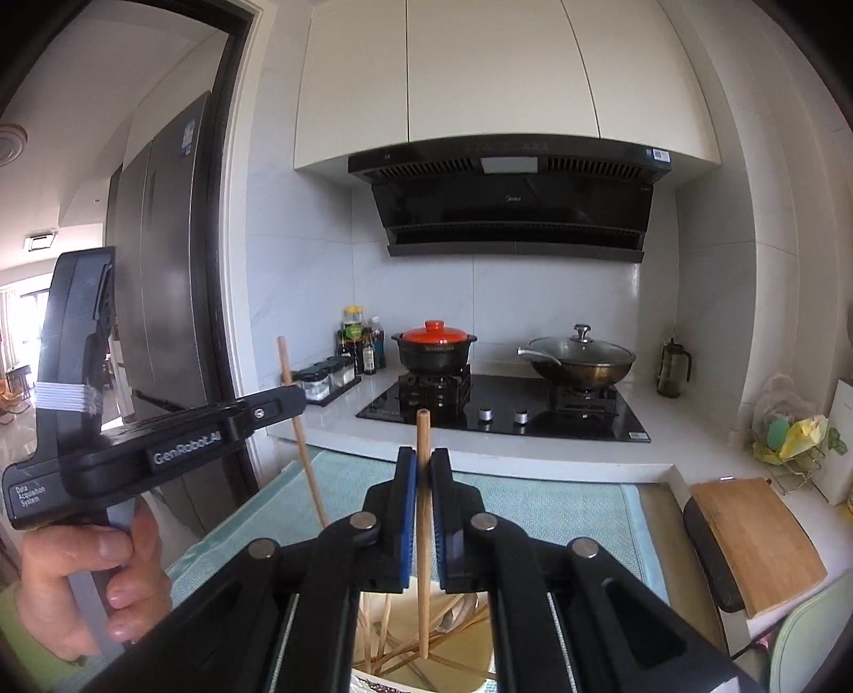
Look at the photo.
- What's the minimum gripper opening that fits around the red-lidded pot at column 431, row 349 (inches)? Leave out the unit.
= 8.0
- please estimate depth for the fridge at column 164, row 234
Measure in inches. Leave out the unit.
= 29.6
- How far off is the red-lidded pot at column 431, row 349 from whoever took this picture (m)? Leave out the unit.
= 0.896
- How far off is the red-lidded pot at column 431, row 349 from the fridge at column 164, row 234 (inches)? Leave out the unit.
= 37.6
